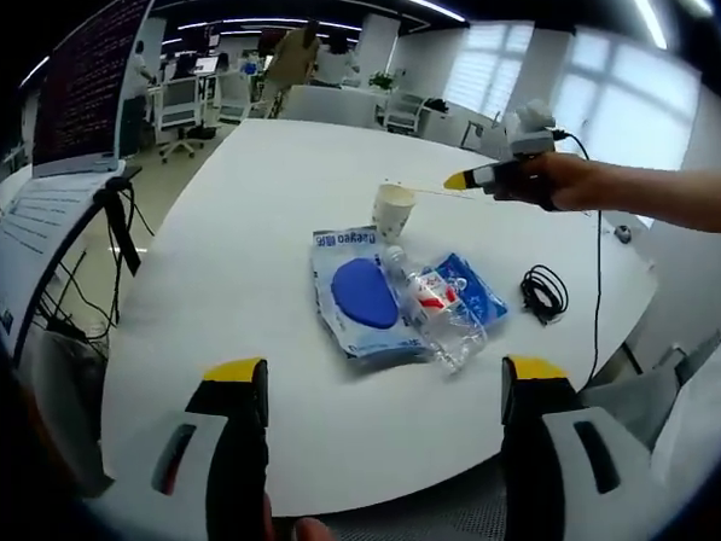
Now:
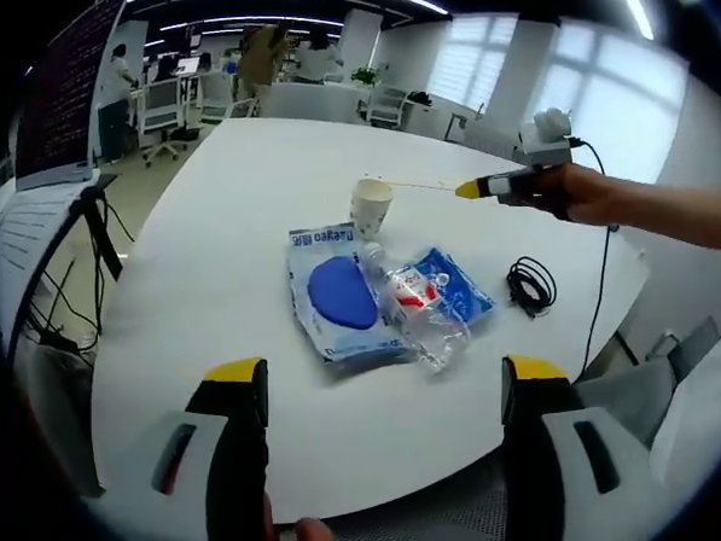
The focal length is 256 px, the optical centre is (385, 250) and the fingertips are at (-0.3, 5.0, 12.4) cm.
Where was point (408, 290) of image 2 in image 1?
[429, 292]
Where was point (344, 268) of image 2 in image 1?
[367, 269]
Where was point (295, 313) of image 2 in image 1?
[319, 310]
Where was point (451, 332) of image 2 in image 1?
[468, 334]
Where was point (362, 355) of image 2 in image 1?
[384, 352]
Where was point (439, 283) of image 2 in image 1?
[457, 287]
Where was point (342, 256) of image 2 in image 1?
[364, 258]
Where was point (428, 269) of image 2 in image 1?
[446, 274]
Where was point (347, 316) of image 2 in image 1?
[369, 316]
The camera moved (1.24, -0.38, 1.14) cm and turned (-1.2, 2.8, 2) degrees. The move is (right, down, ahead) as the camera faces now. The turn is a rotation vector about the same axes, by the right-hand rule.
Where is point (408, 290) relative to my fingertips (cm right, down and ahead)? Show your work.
Same point in image 1: (429, 292)
Lens distortion: small
Corrected for the turn = (429, 292) rotated by (1.2, -2.8, -2) degrees = (417, 285)
Disparity in x = 417 − 408 = 9 px, too small to triangulate
Depth ≈ 27.2 cm
Right of the camera = (x − centre x) × depth ÷ focal length = (408 − 385) × 27.2 ÷ 256 = 2.4 cm
Down from the camera = (y − centre y) × depth ÷ focal length = (290 − 250) × 27.2 ÷ 256 = 4.2 cm
Offset = (right, down, depth) − fingertips = (2.4, 4.2, 27.2) − (-0.3, 5.0, 12.4) = (2.7, -0.8, 14.8) cm
Would the fingertips close on that exact spot? no
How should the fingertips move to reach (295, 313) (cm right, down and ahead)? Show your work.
Same point in image 1: (319, 310)
Lens distortion: too large to triangulate
Depth ≈ 26.0 cm
Right of the camera ≈ -9.8 cm
Down from the camera ≈ 6.8 cm
Offset = (right, down, depth) − fingertips = (-9.8, 6.8, 26.0) − (-0.3, 5.0, 12.4) = (-9.5, 1.8, 13.6) cm
Would the fingertips close on that exact spot? no
